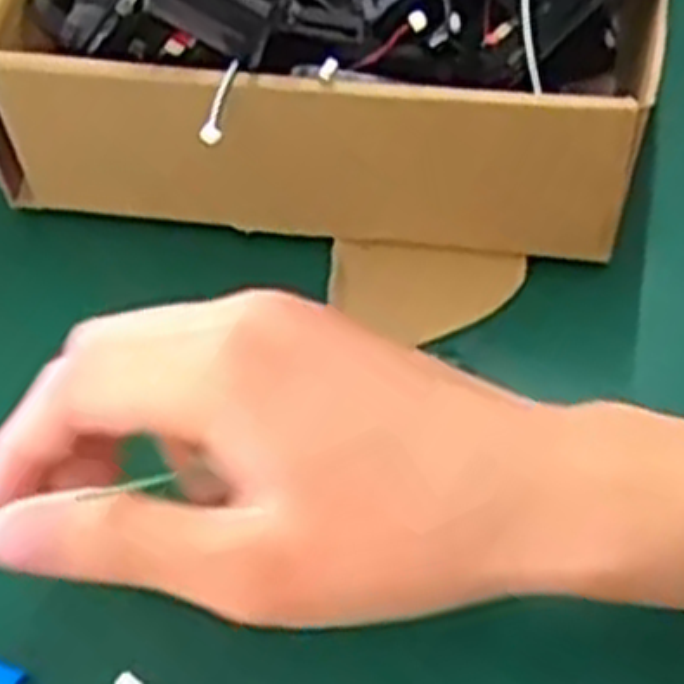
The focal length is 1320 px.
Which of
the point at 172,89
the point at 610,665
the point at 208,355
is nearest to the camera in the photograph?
the point at 208,355

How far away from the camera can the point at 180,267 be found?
43.6 cm

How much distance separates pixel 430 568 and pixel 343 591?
20mm

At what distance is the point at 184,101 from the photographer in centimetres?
39.2

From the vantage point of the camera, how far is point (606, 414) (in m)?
0.324

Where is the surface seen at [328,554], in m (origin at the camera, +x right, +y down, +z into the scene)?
(-0.003, 0.047, 0.290)

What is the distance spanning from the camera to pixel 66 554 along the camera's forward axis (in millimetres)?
301

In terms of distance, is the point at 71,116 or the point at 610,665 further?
the point at 71,116

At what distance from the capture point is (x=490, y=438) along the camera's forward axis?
0.998 feet

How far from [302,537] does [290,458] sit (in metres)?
0.018

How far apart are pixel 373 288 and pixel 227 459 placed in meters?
0.150

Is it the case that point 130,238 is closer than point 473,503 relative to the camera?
No

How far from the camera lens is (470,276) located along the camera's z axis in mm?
430

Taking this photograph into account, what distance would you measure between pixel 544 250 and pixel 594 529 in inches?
5.65

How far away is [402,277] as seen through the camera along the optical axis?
43.4 cm

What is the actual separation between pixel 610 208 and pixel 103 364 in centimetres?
17.7

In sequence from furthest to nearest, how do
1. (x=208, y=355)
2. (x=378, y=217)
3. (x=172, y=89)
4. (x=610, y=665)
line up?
(x=378, y=217) → (x=172, y=89) → (x=610, y=665) → (x=208, y=355)

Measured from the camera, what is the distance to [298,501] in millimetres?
289

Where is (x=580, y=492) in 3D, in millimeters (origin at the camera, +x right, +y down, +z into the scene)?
(55, 35, 303)

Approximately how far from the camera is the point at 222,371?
292 mm

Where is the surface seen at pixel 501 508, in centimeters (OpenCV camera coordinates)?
(3.6, 3.7, 29.6)

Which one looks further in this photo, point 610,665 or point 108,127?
point 108,127

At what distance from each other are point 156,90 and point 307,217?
0.070 metres
